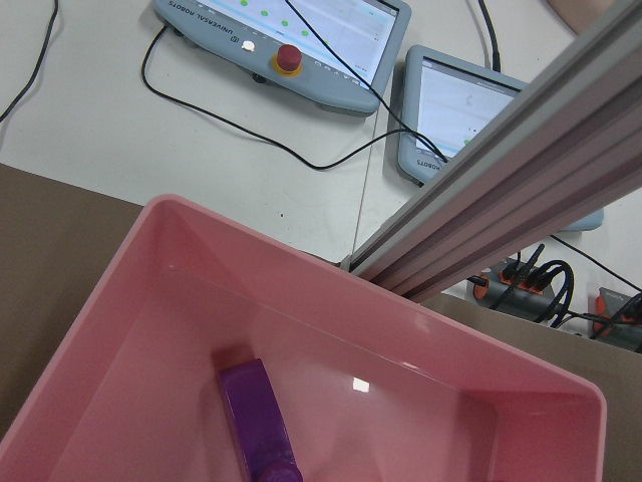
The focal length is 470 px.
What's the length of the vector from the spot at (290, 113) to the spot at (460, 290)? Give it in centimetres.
30.1 centimetres.
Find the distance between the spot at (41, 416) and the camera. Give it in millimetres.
235 millimetres.
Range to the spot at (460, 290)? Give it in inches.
22.0 inches.
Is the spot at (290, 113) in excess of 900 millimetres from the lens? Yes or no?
No.
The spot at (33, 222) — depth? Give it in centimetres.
34.4 centimetres.
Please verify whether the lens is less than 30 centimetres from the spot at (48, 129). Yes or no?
No.
